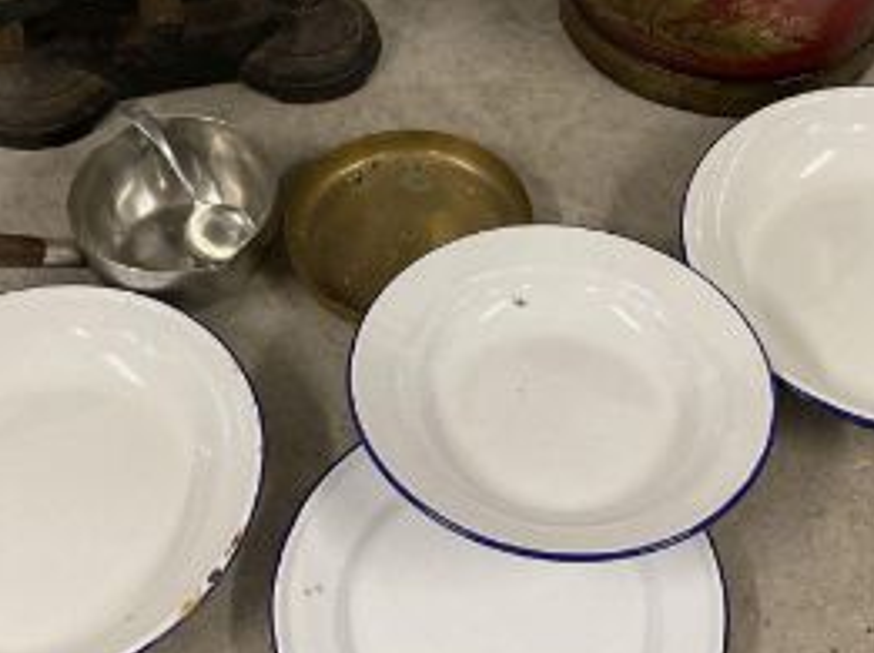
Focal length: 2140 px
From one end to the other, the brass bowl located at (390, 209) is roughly 13.5cm.
